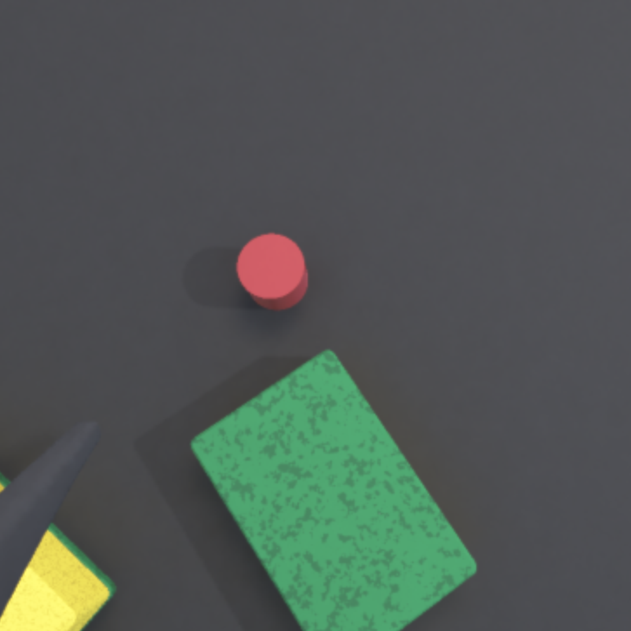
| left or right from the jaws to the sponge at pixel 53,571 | left |
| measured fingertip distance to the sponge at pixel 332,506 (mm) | 122 |
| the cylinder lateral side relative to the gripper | left |
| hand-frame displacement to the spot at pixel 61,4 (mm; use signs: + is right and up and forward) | -155, 72, 229 |
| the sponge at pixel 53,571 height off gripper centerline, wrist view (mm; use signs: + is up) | -110 |
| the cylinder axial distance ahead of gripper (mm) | 130 |
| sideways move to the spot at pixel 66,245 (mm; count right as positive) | -138 |
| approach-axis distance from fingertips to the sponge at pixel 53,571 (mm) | 56 |
